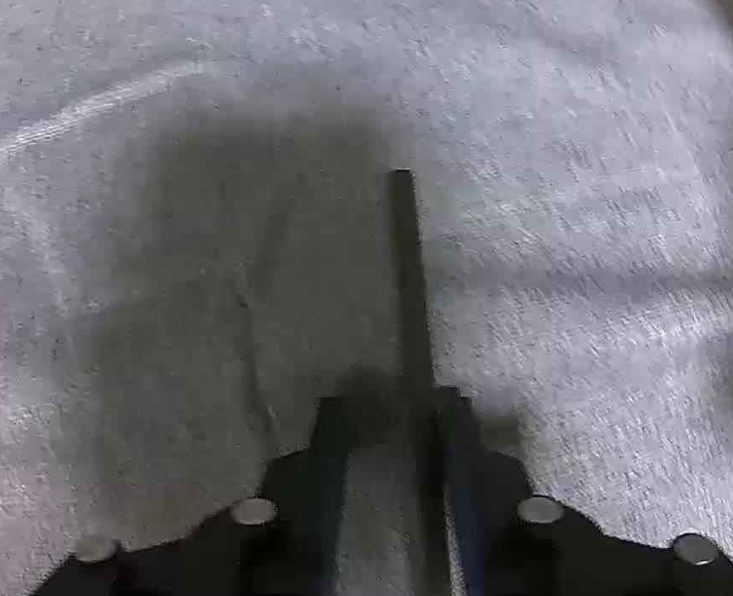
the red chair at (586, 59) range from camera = not in view
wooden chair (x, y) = no wooden chair in this image
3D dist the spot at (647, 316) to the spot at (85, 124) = 17.7 centimeters
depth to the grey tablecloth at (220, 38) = 14.7 centimeters
